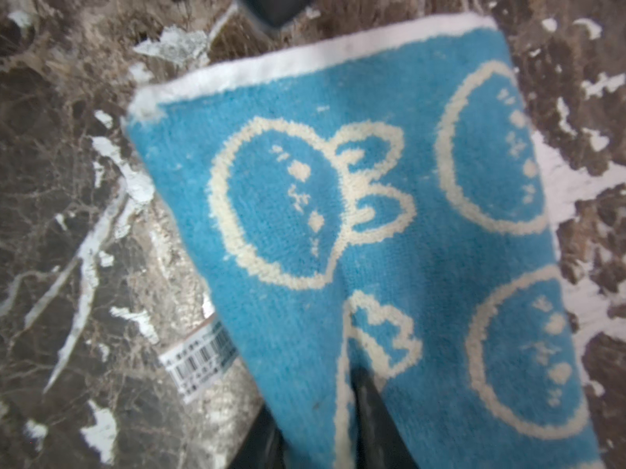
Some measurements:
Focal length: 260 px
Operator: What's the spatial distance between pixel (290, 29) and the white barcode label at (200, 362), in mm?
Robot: Approx. 128 millimetres.
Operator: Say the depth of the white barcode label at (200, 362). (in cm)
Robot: Approx. 9.9 centimetres.
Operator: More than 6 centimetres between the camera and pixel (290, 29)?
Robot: Yes.
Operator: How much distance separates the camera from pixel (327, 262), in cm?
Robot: Approx. 8.4 centimetres.
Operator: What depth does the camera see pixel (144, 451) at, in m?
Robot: Approx. 0.097 metres.
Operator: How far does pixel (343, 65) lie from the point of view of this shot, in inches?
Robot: Approx. 3.5 inches.
